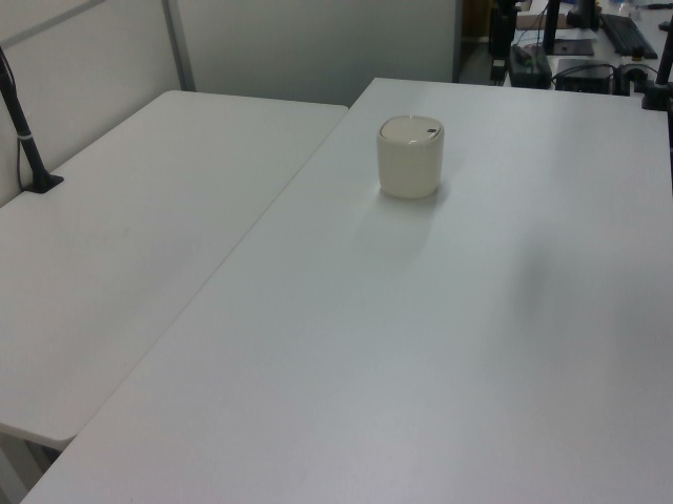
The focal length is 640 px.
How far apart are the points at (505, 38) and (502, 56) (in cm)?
2.6
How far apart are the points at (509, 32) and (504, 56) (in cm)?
3.6
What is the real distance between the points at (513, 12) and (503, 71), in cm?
9.4
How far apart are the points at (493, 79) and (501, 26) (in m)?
0.092
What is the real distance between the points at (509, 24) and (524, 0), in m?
0.050
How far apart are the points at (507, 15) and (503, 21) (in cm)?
3.1
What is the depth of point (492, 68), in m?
1.005
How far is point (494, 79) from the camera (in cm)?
101.5
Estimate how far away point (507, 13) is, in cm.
96.1
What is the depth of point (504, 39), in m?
0.952
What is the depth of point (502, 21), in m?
0.941
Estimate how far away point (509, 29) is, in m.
0.944
